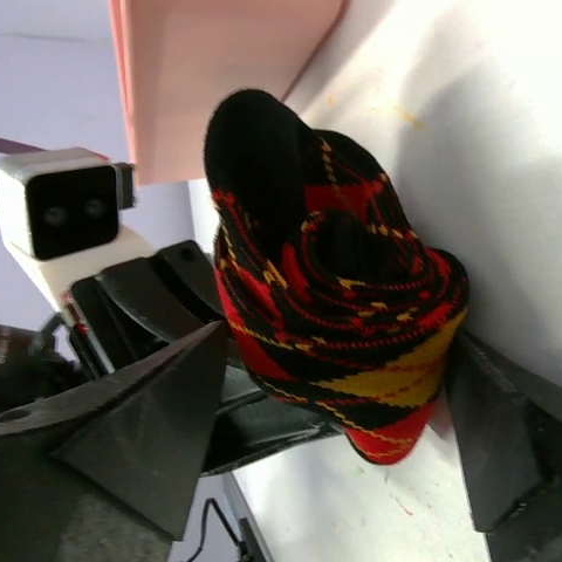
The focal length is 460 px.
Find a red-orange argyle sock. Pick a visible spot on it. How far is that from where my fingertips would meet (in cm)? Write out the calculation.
Where the fingertips would meet: pixel (333, 335), depth: about 14.9 cm
Red-orange argyle sock: pixel (347, 310), depth: about 11.6 cm
Forward = object depth - fingertip depth = 11.6 - 14.9 = -3.3 cm
Right of the fingertips: about 0.5 cm
Down from the fingertips: about -1.0 cm
Distance = sqrt(forward^2 + right^2 + down^2) = sqrt((-3.3)^2 + 0.5^2 + (-1.0)^2) = 3.5 cm
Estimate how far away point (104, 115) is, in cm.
73.9
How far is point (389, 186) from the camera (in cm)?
13.0
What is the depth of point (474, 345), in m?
0.12
